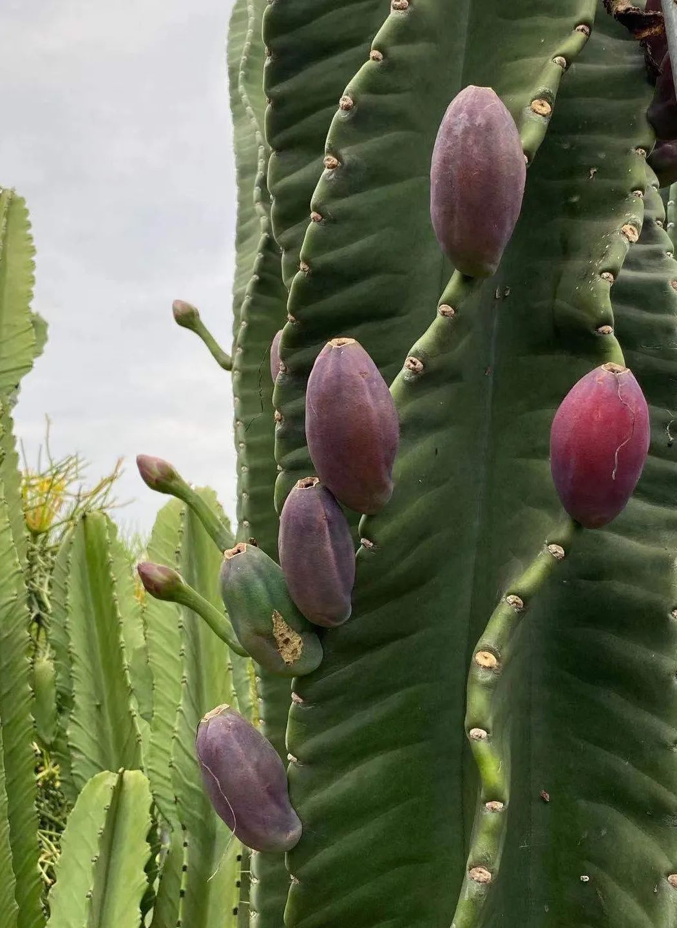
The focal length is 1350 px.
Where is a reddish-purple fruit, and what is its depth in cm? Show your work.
Position in the image: (476, 181)
Edges: (473, 276), (478, 88)
Span in the image = √((478 − 473)² + (276 − 88)²) = 188 px
True span ≈ 8.2 cm
Depth = focal length × true span / span in the image = 1350 × 8.2 / 188 = 58.9 cm
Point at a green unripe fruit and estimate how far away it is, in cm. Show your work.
Position in the image: (267, 613)
Edges: (230, 548), (301, 675)
Span in the image = √((301 − 230)² + (675 − 548)²) = 145 px
True span ≈ 6.7 cm
Depth = focal length × true span / span in the image = 1350 × 6.7 / 145 = 62.4 cm
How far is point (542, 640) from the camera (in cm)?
66.4
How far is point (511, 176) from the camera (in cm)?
59.2
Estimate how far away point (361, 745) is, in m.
0.651
